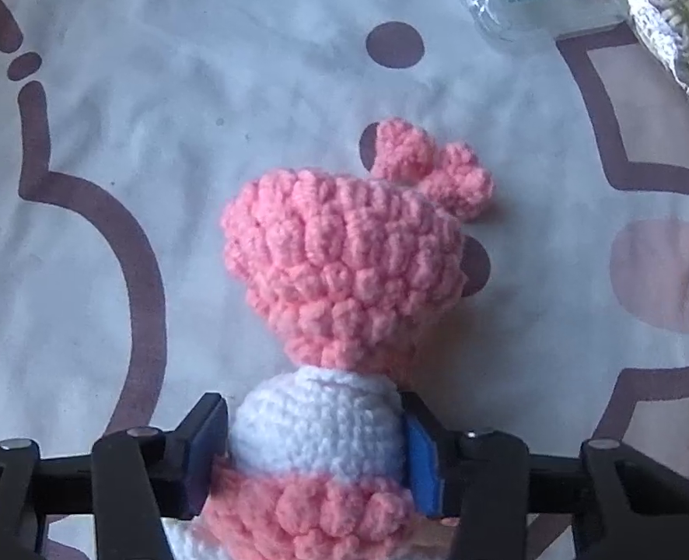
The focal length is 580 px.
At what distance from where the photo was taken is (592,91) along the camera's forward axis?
0.204 meters

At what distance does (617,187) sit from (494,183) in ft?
0.164

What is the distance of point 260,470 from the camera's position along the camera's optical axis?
0.123 metres

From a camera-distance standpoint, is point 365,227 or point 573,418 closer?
point 365,227

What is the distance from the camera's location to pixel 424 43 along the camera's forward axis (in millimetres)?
202

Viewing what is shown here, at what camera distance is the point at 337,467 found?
0.121m

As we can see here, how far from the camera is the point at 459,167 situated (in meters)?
0.184

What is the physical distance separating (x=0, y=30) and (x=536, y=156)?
0.219m

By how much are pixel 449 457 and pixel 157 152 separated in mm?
140

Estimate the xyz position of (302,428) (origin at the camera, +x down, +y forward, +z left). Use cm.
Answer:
(3.2, 12.4, 0.9)

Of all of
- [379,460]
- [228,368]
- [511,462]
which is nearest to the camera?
[511,462]

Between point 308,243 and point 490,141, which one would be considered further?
point 490,141

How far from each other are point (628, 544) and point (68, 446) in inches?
6.43

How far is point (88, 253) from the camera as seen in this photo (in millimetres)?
180

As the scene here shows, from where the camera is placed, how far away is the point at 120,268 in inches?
7.06

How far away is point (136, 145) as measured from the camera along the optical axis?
0.616 ft

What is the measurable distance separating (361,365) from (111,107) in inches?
5.17

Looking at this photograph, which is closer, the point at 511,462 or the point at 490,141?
the point at 511,462

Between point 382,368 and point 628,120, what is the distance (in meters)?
0.146

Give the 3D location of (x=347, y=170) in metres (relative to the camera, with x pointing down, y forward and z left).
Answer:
(-0.036, 0.192, -0.001)

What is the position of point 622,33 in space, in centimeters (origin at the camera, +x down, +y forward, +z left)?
(-10.4, 21.0, -11.9)

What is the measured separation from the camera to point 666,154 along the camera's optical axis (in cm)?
20.2

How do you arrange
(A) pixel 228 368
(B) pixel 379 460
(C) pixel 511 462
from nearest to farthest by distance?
(C) pixel 511 462, (B) pixel 379 460, (A) pixel 228 368
